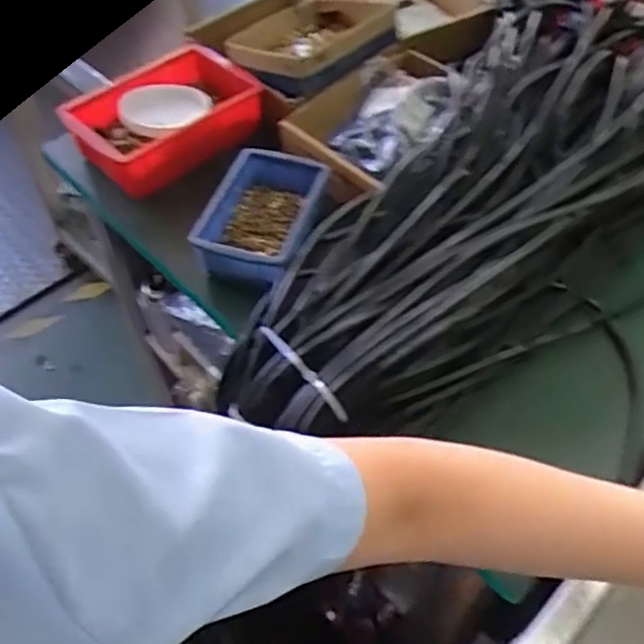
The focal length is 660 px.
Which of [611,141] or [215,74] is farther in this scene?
[215,74]

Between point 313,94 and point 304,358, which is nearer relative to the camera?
point 304,358

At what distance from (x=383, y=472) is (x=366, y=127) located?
45.2cm

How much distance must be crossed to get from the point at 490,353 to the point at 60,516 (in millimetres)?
408

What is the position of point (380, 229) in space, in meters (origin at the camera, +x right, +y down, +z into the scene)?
(0.054, -0.086, 0.606)

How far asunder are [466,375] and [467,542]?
0.204 metres

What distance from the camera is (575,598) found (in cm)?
46.0

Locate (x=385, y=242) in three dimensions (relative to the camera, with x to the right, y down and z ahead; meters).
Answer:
(0.056, -0.071, 0.585)

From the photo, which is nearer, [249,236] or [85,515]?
[85,515]

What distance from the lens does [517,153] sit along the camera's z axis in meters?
0.663

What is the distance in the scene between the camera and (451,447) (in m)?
0.367

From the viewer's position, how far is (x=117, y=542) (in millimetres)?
217

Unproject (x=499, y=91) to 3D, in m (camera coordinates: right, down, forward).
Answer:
(0.190, -0.248, 0.707)

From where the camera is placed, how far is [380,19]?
0.765 metres

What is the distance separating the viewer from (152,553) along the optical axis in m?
0.228

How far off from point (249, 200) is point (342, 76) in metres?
0.215

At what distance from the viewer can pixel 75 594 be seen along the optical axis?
0.692 ft

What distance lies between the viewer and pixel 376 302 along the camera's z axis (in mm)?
549

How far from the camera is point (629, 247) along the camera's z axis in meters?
0.651

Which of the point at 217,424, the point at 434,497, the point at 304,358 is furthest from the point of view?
the point at 304,358

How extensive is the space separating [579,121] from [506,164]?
0.405 ft

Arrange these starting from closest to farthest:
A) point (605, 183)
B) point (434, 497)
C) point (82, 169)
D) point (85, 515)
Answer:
point (85, 515) < point (434, 497) < point (605, 183) < point (82, 169)

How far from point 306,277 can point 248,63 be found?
12.58 inches
